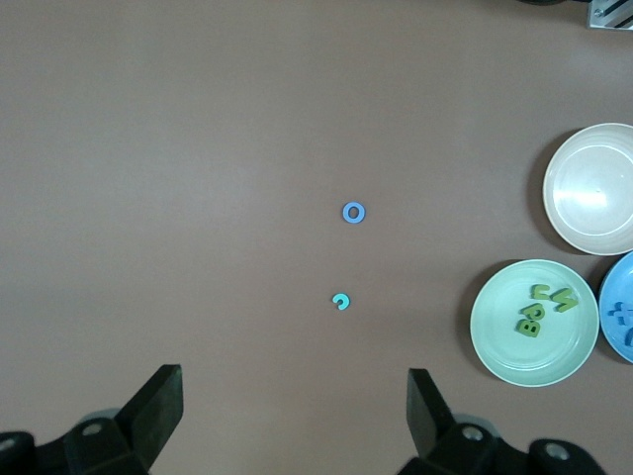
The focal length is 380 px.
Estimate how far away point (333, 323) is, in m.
0.604
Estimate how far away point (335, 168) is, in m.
0.592
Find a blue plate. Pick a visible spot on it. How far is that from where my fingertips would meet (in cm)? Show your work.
Where the fingertips would meet: pixel (295, 386), depth ≈ 16.4 cm
Blue plate: pixel (616, 291), depth ≈ 60.1 cm
Forward = object depth − fingertip depth = 60.1 − 16.4 = 43.7 cm
Right of the fingertips ≈ 48.0 cm
Down from the fingertips ≈ 1.6 cm
Total distance = √(forward² + right² + down²) = √(43.7² + 48.0² + 1.6²) = 64.9 cm
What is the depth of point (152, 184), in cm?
59.1
